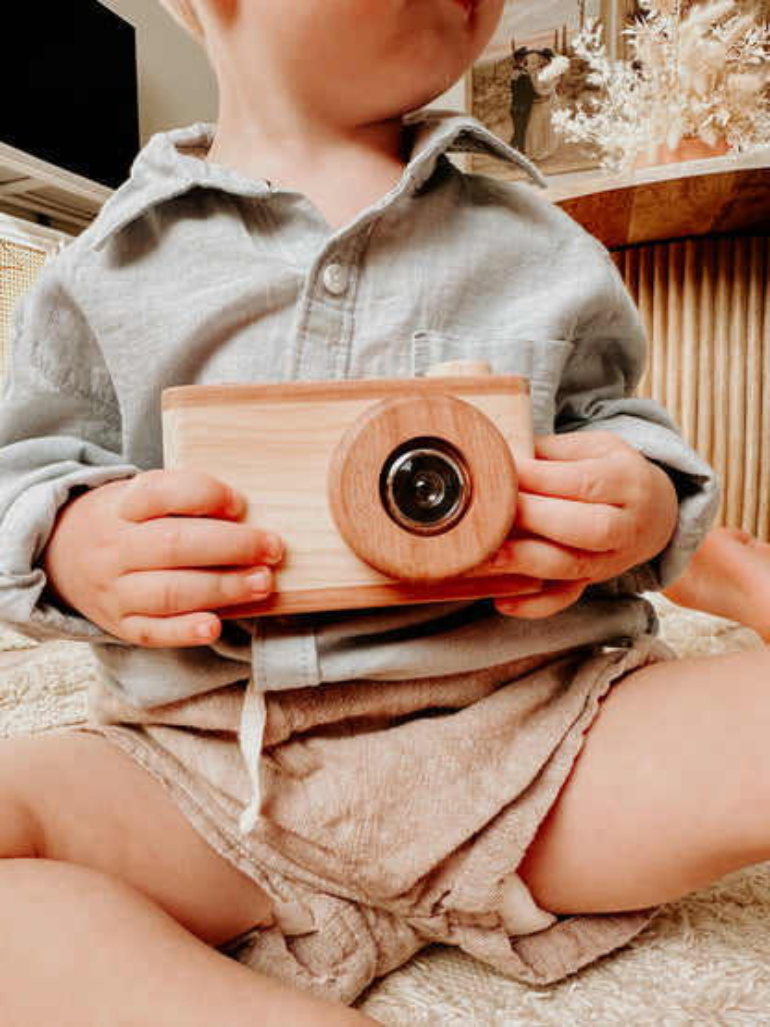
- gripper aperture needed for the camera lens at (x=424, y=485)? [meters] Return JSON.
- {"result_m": 0.033}
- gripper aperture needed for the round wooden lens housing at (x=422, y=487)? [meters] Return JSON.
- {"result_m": 0.066}
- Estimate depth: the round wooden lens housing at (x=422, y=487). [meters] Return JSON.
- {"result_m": 0.434}
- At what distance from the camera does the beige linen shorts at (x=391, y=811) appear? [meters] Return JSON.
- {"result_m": 0.502}
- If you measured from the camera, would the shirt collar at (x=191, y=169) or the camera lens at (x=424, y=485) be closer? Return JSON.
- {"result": "camera lens"}
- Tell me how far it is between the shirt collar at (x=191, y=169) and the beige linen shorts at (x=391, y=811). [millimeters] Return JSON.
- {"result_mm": 291}
